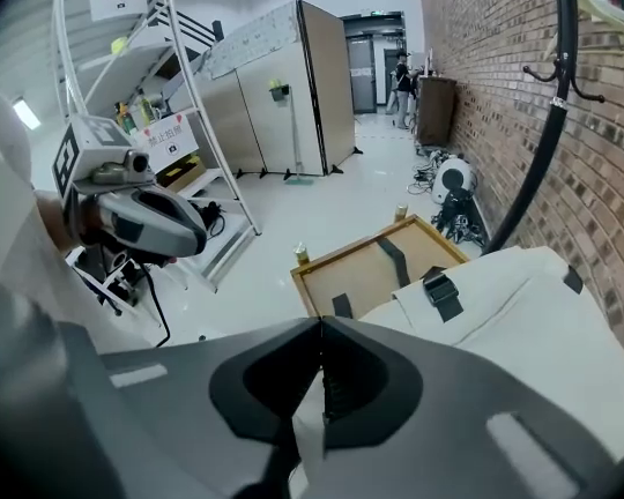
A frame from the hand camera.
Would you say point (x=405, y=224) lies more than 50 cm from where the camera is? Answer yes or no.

No.

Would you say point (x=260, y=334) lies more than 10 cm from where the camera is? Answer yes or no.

No.

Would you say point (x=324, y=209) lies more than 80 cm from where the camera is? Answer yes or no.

Yes.

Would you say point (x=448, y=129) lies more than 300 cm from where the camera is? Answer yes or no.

No.

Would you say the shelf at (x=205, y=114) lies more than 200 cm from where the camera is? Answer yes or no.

No.

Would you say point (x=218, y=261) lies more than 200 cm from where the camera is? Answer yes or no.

No.

